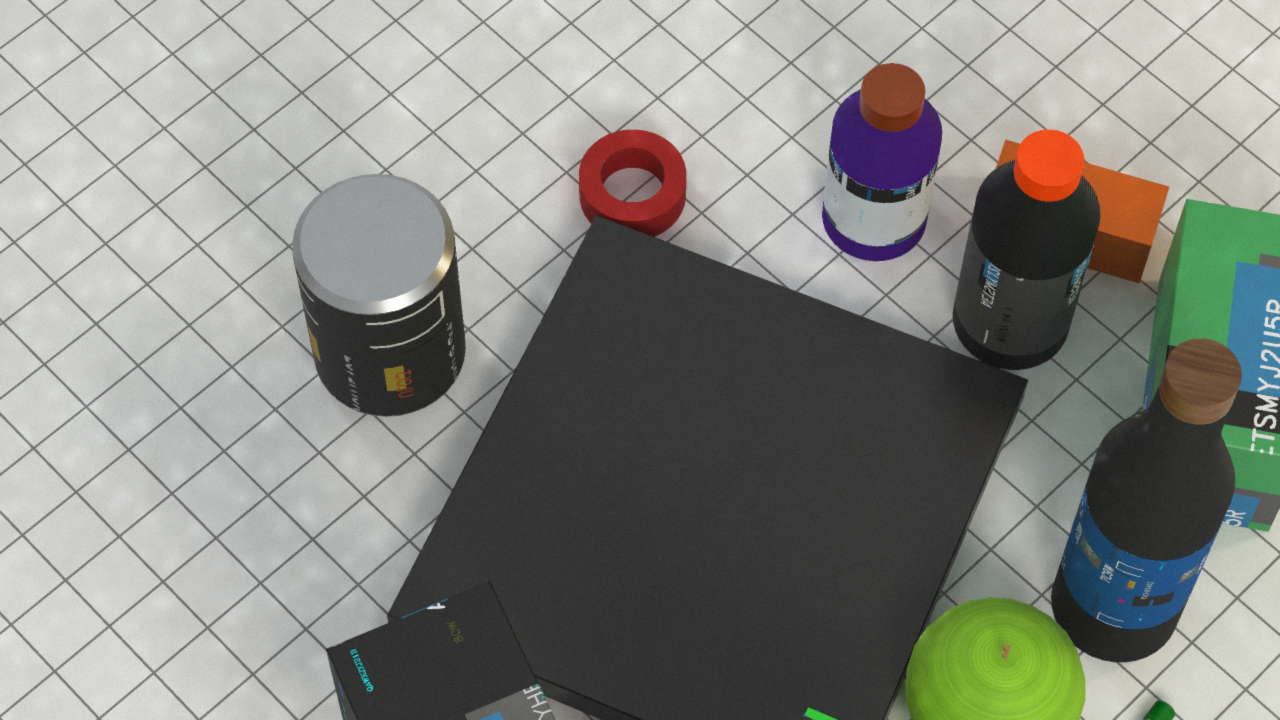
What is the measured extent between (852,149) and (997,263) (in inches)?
3.63

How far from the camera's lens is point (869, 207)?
4.507ft

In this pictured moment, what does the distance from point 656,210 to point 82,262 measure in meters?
0.29

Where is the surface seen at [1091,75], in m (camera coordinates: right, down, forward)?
(0.233, -0.147, 1.471)

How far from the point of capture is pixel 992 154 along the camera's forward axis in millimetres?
1448

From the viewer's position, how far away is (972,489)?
1336 millimetres

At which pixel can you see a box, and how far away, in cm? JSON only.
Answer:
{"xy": [717, 492], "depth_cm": 133.4}

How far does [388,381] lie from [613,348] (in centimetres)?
11.1

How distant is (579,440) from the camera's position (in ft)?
4.42

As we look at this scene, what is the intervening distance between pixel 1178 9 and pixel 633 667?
0.47 meters

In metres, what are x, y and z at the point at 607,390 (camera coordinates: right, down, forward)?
(-0.016, 0.015, 1.359)

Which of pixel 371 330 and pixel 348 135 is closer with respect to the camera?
pixel 371 330

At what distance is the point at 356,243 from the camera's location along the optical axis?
1294mm

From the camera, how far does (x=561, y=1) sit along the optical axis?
1491mm

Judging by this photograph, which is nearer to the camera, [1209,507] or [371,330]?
[1209,507]

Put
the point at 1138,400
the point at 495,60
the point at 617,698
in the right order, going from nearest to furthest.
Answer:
the point at 617,698 → the point at 1138,400 → the point at 495,60

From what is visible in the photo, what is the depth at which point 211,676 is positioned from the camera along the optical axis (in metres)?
1.31

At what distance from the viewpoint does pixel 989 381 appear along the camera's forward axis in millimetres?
1363
